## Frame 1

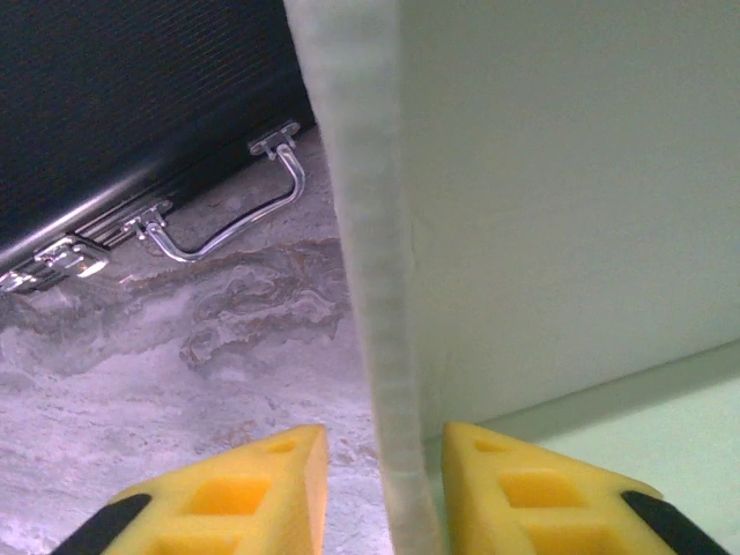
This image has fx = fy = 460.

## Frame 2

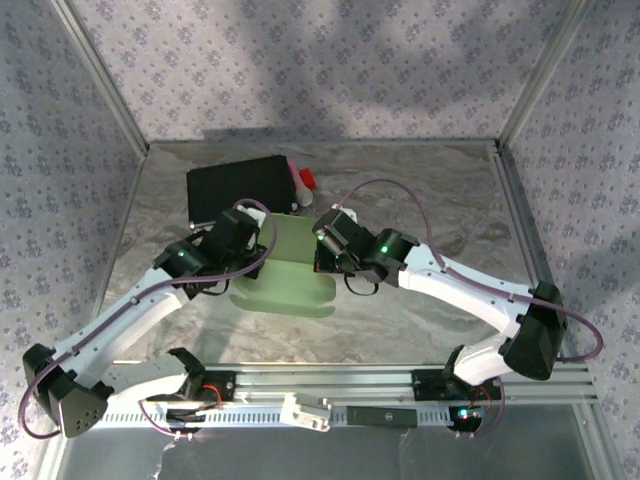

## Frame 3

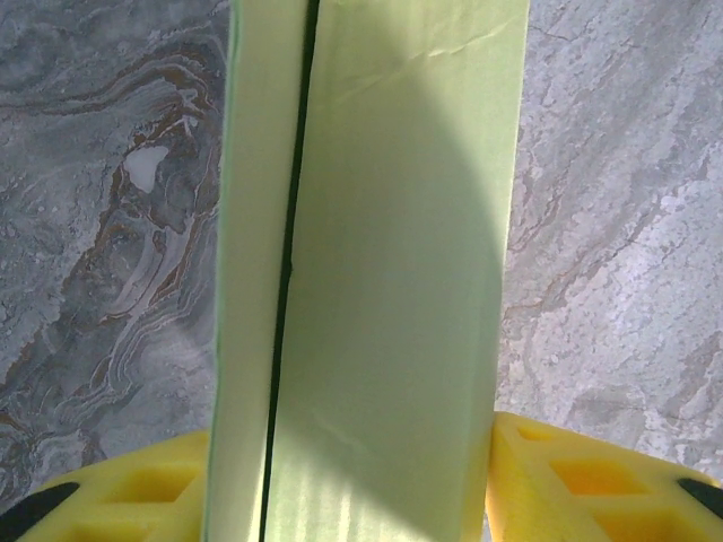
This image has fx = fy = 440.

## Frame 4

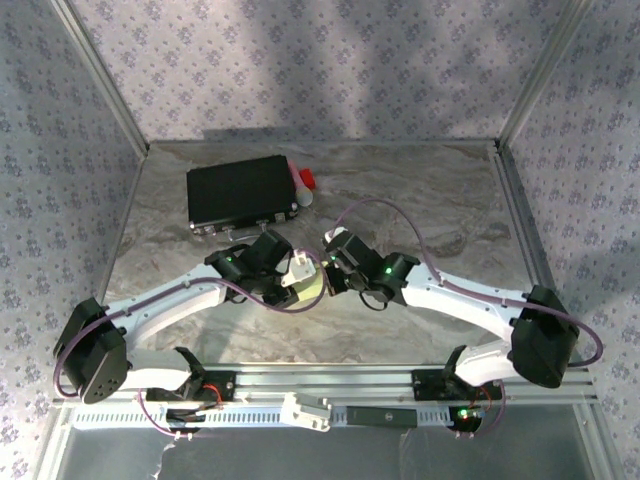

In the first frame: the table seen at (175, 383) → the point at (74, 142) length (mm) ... 155
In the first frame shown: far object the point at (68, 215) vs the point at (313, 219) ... point at (313, 219)
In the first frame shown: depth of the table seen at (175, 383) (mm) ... 290
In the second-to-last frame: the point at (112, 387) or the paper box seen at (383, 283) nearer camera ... paper box seen at (383, 283)
